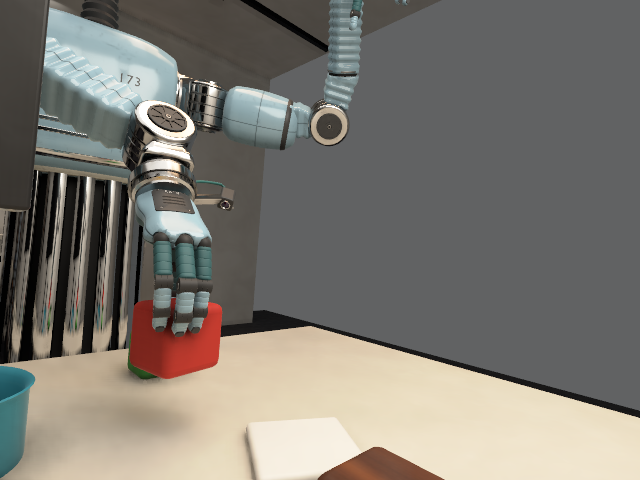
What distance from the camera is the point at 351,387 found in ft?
1.572

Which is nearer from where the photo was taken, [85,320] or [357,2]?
[357,2]

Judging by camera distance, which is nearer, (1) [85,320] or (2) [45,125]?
(2) [45,125]

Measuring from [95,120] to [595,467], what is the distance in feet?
1.885

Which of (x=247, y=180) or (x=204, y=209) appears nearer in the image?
(x=204, y=209)

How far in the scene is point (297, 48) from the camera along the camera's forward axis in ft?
12.639

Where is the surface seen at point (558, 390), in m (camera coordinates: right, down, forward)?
(1.786, 1.127, 2.793)

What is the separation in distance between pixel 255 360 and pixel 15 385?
30.7 cm

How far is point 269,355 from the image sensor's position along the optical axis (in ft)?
1.958

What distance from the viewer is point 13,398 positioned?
261 mm

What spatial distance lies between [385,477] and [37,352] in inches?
26.46

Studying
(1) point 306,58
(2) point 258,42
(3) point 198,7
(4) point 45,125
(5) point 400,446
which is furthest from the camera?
(1) point 306,58

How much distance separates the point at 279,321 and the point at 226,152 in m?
2.147

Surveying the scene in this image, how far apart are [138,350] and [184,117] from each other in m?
0.249

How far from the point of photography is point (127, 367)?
496mm

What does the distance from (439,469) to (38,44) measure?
0.381 meters

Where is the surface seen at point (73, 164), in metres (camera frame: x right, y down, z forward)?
(-0.436, -0.133, 0.659)

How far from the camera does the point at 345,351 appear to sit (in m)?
0.653

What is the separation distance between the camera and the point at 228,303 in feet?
14.045

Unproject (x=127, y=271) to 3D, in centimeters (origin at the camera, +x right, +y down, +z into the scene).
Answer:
(-37.6, 6.1, 72.8)

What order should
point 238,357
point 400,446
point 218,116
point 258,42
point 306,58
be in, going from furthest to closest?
point 306,58, point 258,42, point 218,116, point 238,357, point 400,446

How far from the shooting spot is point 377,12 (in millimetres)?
3195

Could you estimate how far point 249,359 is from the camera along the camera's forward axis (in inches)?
22.37
